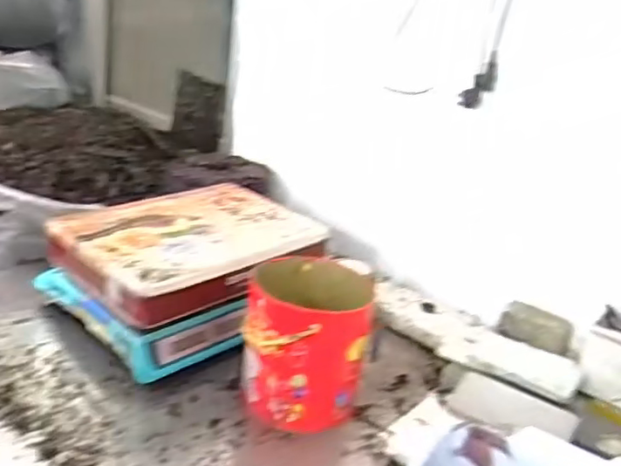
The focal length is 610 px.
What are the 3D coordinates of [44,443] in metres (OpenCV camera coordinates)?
(-0.325, 0.257, 0.747)

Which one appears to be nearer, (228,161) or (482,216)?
(482,216)

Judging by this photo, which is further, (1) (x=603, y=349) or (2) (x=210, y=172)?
(2) (x=210, y=172)

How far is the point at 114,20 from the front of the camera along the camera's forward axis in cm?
168.0

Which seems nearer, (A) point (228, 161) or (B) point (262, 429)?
(B) point (262, 429)

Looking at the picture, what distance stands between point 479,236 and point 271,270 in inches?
15.90

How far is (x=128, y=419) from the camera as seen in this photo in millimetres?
807

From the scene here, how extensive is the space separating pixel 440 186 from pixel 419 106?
145 millimetres

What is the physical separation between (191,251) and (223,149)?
0.56m

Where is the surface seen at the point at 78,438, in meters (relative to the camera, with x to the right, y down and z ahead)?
(-0.287, 0.255, 0.760)

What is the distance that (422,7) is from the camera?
100.6cm

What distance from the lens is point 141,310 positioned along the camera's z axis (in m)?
0.82

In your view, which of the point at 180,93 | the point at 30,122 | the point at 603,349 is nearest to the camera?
the point at 603,349

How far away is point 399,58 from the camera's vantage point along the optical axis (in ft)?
3.52

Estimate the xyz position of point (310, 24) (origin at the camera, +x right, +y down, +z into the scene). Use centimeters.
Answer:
(-0.1, -40.7, 119.9)

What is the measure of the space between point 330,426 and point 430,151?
51.6 centimetres

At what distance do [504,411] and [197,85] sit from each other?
1053 mm

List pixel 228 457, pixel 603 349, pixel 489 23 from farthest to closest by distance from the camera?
1. pixel 489 23
2. pixel 603 349
3. pixel 228 457

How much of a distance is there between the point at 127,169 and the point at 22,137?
22.2 centimetres

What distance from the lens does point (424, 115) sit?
3.496 feet

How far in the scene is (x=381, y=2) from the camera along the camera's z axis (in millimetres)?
1064

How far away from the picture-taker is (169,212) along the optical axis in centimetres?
102.1

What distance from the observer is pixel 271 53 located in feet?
4.16
